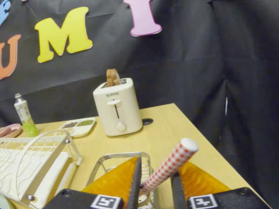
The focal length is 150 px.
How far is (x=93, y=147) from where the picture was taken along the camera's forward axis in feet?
1.342

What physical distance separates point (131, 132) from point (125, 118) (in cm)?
6.0

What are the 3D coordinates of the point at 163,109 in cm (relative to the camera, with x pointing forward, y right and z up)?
(62.4, 10.2, -2.3)

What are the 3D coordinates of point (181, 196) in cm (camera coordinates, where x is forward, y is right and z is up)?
(7.0, 2.3, -6.5)

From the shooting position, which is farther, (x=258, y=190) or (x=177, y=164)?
(x=258, y=190)

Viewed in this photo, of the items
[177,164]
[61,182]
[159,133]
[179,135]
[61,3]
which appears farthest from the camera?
[61,3]

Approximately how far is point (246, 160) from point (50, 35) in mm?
1347

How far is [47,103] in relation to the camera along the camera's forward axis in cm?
74.1

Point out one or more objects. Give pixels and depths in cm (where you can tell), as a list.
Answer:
- red-and-white checked handle (171, 164): 8.3 cm
- wooden table (162, 131): 43.4 cm
- pink dish (9, 130)
- white toaster (117, 106): 41.4 cm
- divided tray (79, 126): 55.8 cm
- wire basket (116, 155)

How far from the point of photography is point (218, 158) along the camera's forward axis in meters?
0.246

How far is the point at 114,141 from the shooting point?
1.423 ft

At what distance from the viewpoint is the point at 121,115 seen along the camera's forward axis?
0.422m

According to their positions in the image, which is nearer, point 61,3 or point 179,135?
point 179,135

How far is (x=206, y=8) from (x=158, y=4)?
28.5 centimetres

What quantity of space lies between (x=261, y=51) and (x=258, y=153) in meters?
0.523

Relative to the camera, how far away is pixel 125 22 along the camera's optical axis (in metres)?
0.671

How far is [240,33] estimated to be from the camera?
47.3 cm

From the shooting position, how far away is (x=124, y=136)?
1.500 ft
